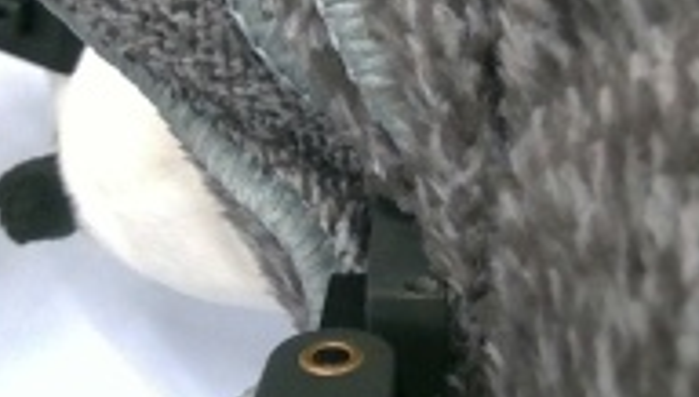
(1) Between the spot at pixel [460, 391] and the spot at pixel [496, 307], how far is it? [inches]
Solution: 0.5 inches.
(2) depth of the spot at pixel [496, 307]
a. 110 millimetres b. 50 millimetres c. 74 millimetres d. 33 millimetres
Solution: c. 74 millimetres
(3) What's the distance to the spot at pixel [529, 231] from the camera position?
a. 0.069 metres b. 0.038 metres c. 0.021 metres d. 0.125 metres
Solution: a. 0.069 metres
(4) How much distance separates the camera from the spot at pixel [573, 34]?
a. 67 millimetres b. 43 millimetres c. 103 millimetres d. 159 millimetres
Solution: a. 67 millimetres
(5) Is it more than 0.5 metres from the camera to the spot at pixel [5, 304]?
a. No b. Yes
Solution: a. No
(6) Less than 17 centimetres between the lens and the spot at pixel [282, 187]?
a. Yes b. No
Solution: a. Yes
